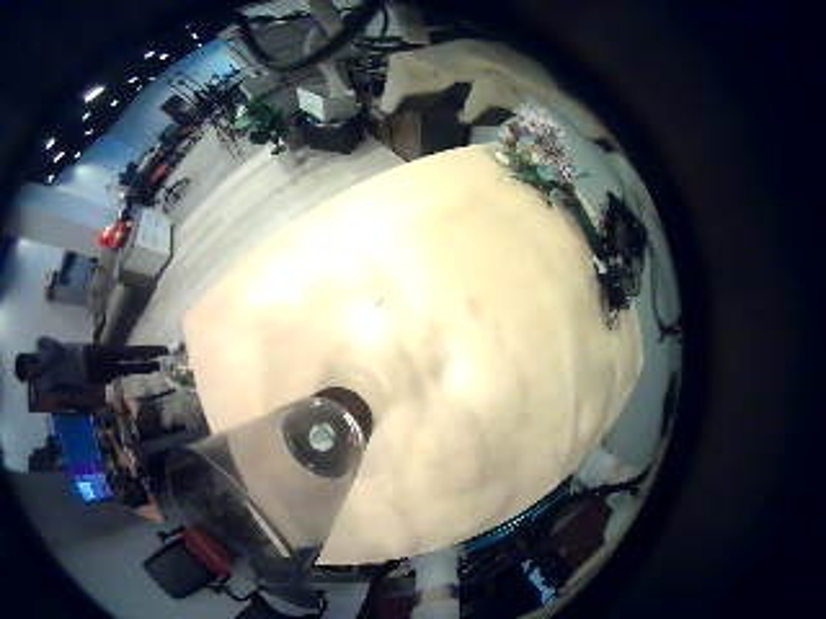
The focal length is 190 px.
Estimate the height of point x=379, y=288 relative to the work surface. about 0.0cm
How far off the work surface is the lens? about 30.6cm
